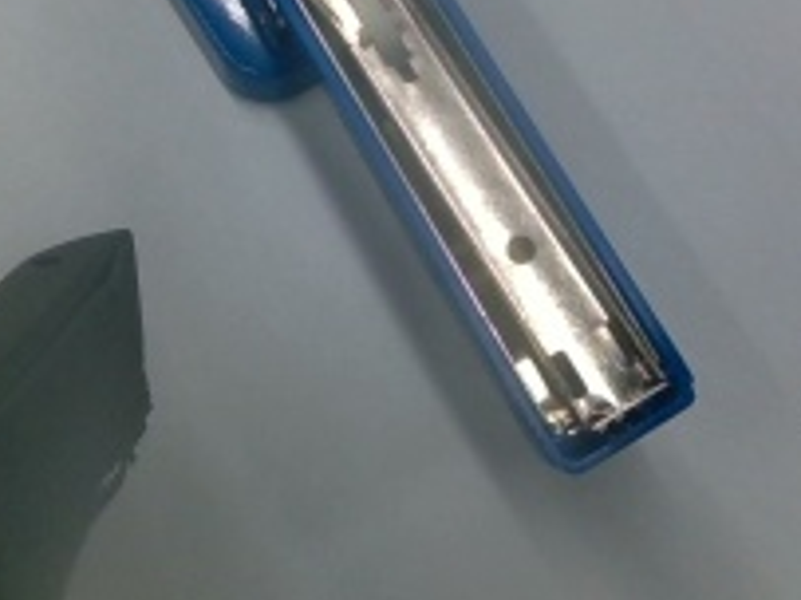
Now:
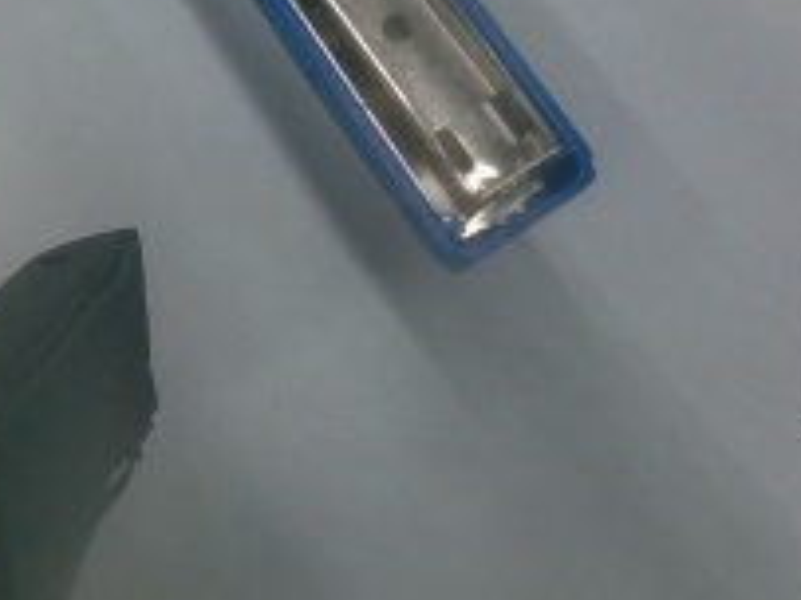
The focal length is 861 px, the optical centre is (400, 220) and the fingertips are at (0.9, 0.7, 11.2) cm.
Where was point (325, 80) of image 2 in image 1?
[450, 287]
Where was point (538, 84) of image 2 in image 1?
[655, 320]
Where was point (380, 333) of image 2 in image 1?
[476, 496]
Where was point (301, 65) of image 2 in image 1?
[427, 265]
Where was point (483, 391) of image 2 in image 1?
[570, 560]
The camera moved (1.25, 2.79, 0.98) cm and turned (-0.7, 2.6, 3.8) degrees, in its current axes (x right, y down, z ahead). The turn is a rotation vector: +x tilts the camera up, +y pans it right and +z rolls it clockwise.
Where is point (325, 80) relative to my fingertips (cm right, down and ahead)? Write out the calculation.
Match in image 1: (450, 287)
Lens distortion: small
Without the rotation = (450, 287) rotated by (0.7, -2.6, -3.8) degrees = (415, 274)
Parallax in y = 274 - 80 = 194 px
Pixels from centre = 274 - 220 = 54 px
Depth = (focal length * move down - pixels from centre * move ahead) / parallax = (861 * 2.79 - 54 * 0.98) / 194 = (2402.19 - 52.92) / 194 = 2349.27 / 194 = 12.1 cm
Right of the camera = (x - centre x) * depth / focal length = (325 - 400) * 12.1 / 861 = -1.1 cm
Down from the camera = (y - centre y) * depth / focal length = (80 - 220) * 12.1 / 861 = -2.0 cm
Offset = (right, down, depth) - fingertips = (-1.1, -2.0, 12.1) - (0.9, 0.7, 11.2) = (-2.0, -2.7, 0.9) cm
Between the fingers? no
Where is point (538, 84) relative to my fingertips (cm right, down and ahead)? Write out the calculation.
Match in image 1: (655, 320)
Lens distortion: small
Without the rotation = (655, 320) rotated by (0.7, -2.6, -3.8) degrees = (618, 293)
Parallax in y = 293 - 84 = 209 px
Pixels from centre = 293 - 220 = 73 px
Depth = (focal length * move down - pixels from centre * move ahead) / parallax = (861 * 2.79 - 73 * 0.98) / 209 = (2402.19 - 71.54) / 209 = 2330.65 / 209 = 11.2 cm
Right of the camera = (x - centre x) * depth / focal length = (538 - 400) * 11.2 / 861 = 1.8 cm
Down from the camera = (y - centre y) * depth / focal length = (84 - 220) * 11.2 / 861 = -1.8 cm
Offset = (right, down, depth) - fingertips = (1.8, -1.8, 11.2) - (0.9, 0.7, 11.2) = (0.9, -2.5, 0.0) cm
Between the fingers? no
